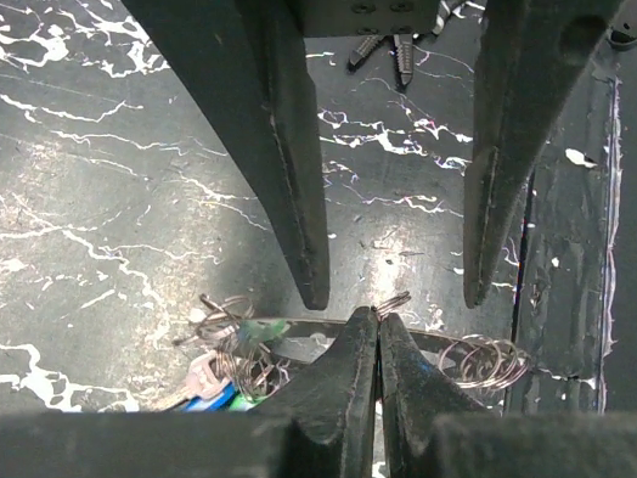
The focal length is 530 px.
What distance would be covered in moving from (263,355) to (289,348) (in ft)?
0.057

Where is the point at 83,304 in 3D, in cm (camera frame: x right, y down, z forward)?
(-12.2, 3.5, 29.0)

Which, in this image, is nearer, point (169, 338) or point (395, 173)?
point (169, 338)

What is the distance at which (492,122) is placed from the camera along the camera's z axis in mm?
108

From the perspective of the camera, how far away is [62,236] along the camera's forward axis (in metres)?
0.301

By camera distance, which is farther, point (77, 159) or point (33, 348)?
point (77, 159)

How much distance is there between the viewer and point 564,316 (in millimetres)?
332

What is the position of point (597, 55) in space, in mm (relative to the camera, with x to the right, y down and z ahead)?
(232, -154, 416)

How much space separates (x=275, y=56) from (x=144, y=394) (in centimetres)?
22.4

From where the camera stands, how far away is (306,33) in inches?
6.04

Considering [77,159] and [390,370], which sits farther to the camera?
[77,159]

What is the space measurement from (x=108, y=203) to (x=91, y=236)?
0.021m

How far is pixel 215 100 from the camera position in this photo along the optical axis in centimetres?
10.5

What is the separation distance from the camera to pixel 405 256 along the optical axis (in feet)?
1.074

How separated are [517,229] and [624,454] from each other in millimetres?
341

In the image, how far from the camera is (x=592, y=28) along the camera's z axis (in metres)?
0.088

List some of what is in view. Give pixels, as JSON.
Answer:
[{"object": "keyring", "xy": [395, 303]}]

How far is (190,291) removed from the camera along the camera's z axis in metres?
0.301
